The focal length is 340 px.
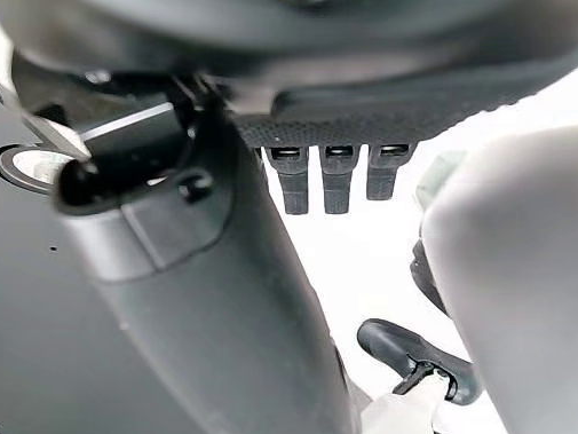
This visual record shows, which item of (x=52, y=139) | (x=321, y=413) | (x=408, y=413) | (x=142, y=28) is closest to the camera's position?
(x=142, y=28)

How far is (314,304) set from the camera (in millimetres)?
75

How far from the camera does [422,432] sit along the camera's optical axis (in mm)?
376

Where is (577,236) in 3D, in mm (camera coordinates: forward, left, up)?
(152, -130, -9)

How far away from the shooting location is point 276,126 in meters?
0.080

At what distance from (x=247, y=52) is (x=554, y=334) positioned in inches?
6.92

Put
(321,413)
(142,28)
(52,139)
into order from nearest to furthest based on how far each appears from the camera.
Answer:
1. (142,28)
2. (321,413)
3. (52,139)

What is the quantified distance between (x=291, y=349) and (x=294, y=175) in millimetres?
86

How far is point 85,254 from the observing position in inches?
2.08

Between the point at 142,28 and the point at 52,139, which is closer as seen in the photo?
the point at 142,28

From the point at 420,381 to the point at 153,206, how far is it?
0.549 m

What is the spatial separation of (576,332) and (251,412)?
155mm

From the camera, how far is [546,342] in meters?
0.148

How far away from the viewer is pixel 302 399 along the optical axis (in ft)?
0.229

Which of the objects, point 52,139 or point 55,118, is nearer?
point 55,118

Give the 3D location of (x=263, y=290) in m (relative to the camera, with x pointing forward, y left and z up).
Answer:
(0.062, 0.005, -0.013)

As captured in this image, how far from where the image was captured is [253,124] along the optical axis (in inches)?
3.07

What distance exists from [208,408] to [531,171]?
0.177 meters

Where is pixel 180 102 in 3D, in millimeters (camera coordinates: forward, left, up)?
(54, 16, 17)

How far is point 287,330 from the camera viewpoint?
0.066 metres

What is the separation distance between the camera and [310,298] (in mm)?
74

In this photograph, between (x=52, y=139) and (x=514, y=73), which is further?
(x=52, y=139)

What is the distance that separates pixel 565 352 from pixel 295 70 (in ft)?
0.565
